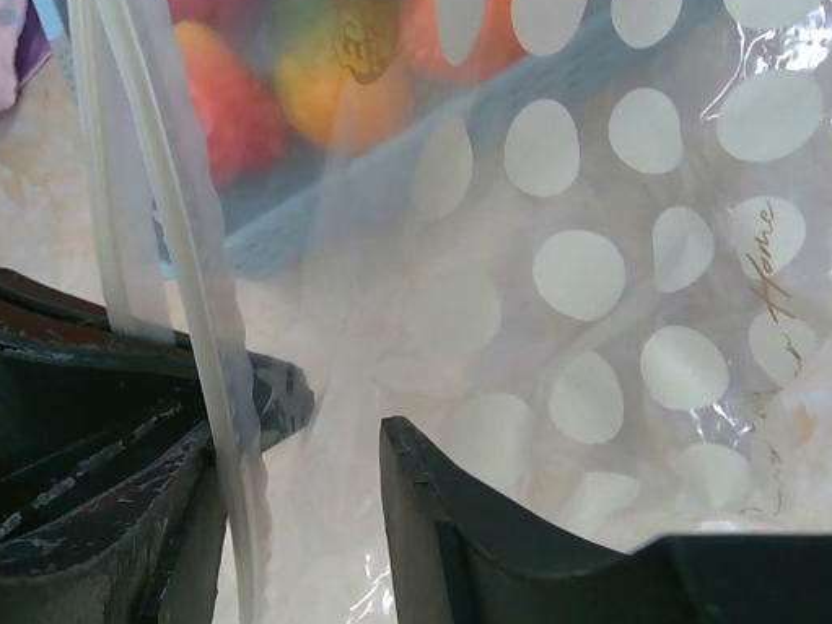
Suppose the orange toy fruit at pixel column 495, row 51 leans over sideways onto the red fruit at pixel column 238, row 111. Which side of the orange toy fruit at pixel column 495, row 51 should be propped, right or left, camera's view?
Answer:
Left.
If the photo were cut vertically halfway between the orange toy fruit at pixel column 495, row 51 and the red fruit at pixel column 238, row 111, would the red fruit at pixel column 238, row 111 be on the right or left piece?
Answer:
Left.
